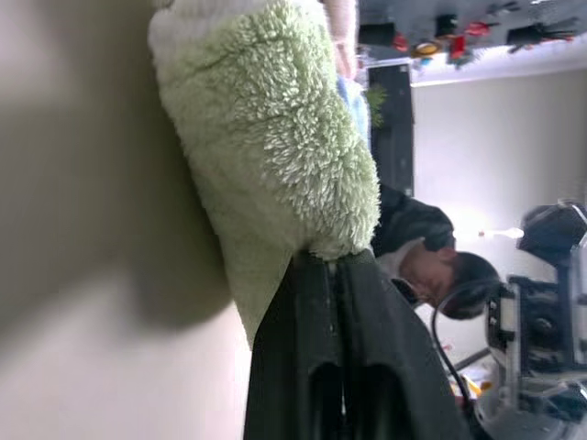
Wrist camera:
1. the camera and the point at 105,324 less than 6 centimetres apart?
no
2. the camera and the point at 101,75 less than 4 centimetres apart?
no
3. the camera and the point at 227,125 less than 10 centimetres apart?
yes
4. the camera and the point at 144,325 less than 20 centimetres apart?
yes
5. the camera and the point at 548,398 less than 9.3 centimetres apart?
no
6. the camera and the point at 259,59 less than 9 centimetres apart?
yes
